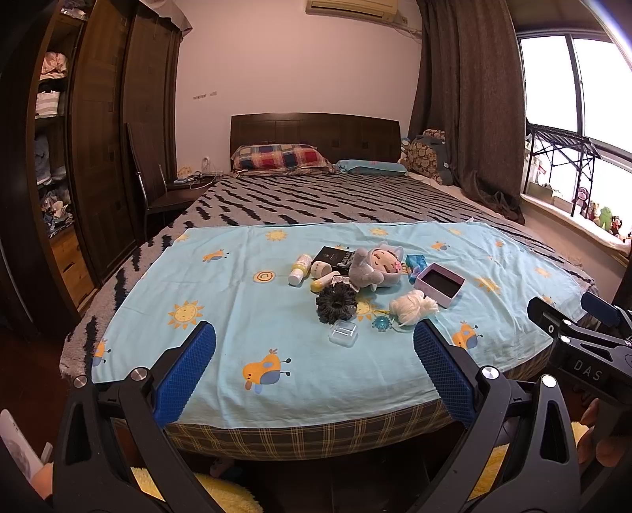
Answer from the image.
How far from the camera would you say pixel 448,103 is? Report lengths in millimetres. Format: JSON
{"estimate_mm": 1389}
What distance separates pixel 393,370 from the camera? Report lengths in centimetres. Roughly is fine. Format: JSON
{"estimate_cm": 27}
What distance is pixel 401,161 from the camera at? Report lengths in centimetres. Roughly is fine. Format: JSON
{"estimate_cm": 198}
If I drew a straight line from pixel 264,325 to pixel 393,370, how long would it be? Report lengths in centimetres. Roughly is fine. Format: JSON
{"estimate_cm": 19}
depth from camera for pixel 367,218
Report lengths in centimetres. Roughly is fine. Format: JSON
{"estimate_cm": 80}
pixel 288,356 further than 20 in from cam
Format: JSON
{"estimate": false}
